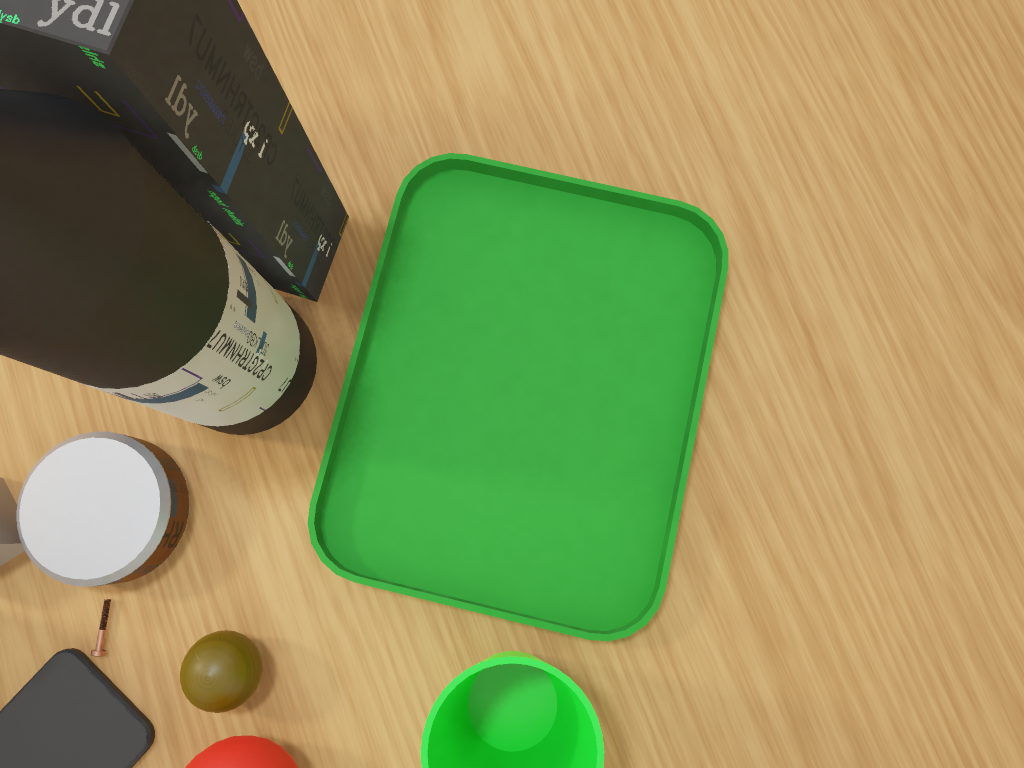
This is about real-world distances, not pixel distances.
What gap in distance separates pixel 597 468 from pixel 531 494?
0.042 metres

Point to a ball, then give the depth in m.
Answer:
(221, 671), 0.420 m

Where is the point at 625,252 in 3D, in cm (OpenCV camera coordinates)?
(7.1, -8.2, 50.2)

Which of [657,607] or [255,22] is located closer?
[657,607]

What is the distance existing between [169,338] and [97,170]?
7.6cm

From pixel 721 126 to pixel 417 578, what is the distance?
1.122 feet

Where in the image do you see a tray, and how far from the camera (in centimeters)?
[523, 397], 48.5 centimeters

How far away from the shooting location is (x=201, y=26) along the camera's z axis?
28.5 centimetres

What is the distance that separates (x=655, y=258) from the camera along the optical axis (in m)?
0.501

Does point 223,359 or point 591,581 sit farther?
point 591,581

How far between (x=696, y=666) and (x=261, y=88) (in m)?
0.375

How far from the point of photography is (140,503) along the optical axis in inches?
17.41

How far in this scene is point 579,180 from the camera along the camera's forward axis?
0.495 metres

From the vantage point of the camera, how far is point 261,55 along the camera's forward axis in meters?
0.334

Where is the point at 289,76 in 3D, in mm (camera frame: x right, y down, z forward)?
(-146, -201, 528)

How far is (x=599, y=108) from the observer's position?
523mm

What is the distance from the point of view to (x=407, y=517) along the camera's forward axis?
0.472m

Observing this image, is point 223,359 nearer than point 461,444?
Yes

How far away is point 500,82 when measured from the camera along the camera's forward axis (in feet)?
1.729
